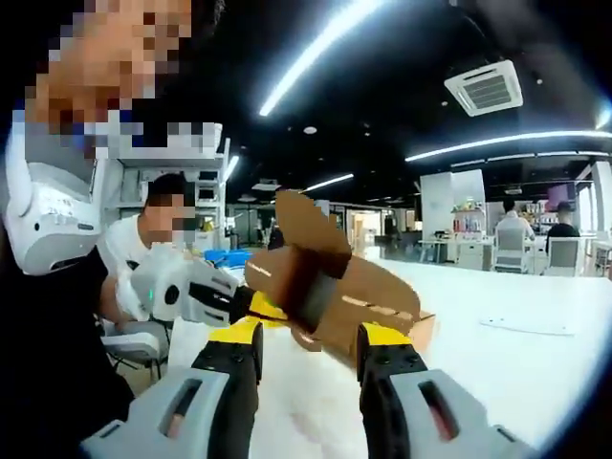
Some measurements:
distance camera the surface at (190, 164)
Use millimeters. From where the picture was taken, the surface at (190, 164) is about 2129 mm away.
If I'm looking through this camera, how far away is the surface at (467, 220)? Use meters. The surface at (467, 220) has a depth from the camera of 2.871 m.
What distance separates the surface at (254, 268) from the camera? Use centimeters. The camera is separated from the surface at (254, 268) by 23.3 cm.
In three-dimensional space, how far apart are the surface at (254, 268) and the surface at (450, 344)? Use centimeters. The vector from the surface at (254, 268) to the surface at (450, 344) has a length of 36.8 cm.
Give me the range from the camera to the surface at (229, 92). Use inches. The range from the camera to the surface at (229, 92) is 80.3 in.
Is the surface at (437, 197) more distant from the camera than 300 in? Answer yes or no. No
